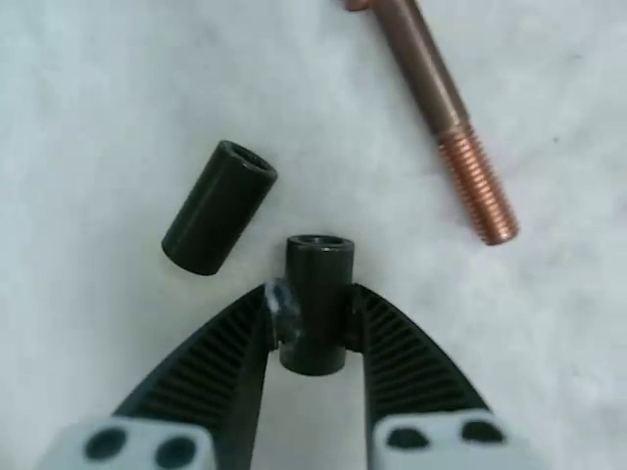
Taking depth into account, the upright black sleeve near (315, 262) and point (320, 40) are 0.058 meters apart.
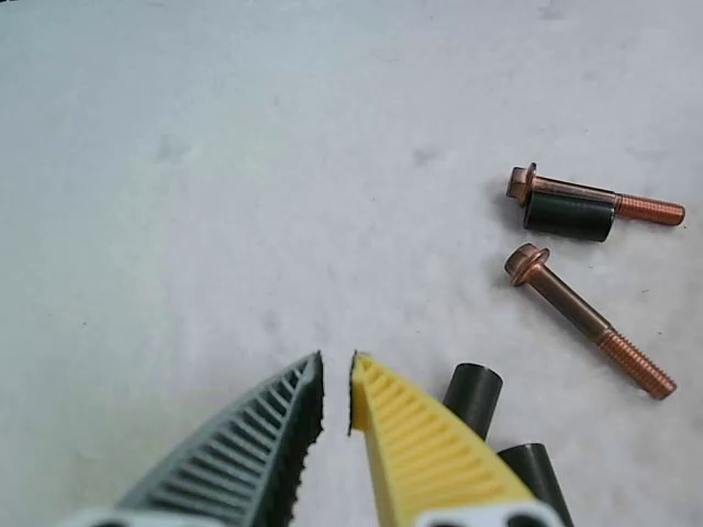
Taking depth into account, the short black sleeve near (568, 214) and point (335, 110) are 0.146 meters apart.
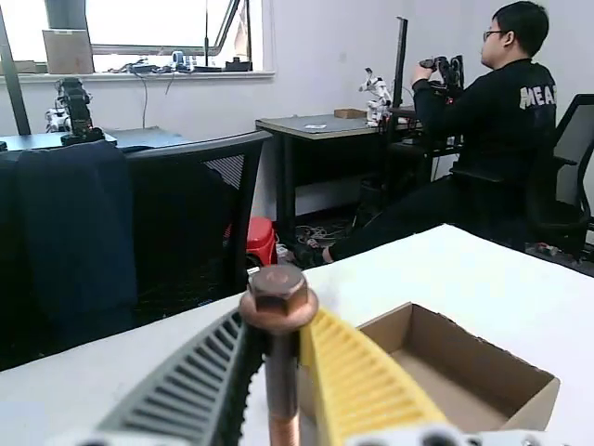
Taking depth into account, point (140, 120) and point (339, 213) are 1.632 meters apart.
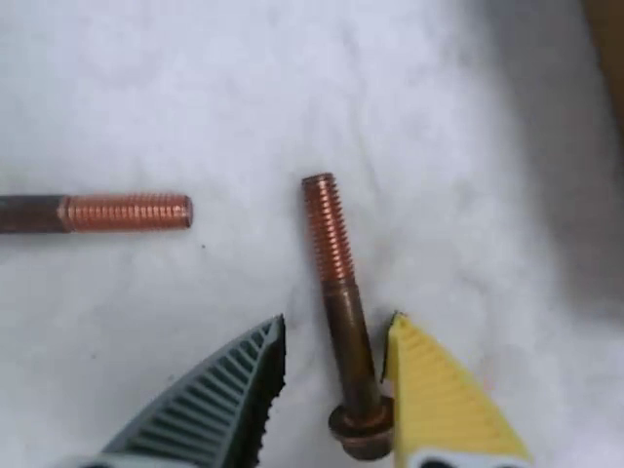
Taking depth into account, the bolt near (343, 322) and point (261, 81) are 0.073 meters apart.
